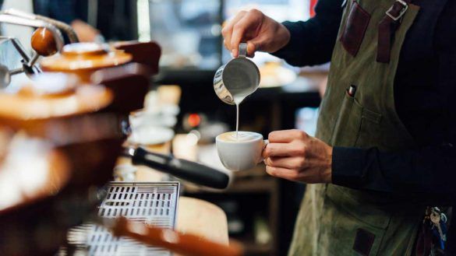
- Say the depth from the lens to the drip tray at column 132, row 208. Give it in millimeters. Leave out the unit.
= 1203
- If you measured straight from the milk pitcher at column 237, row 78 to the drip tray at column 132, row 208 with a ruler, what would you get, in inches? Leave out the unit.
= 13.5
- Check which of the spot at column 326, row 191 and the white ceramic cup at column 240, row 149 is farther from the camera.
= spot at column 326, row 191
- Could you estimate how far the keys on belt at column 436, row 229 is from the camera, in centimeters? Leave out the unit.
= 141.7
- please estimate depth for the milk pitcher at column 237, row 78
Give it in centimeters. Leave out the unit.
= 139.2
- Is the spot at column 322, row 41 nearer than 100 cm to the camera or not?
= no
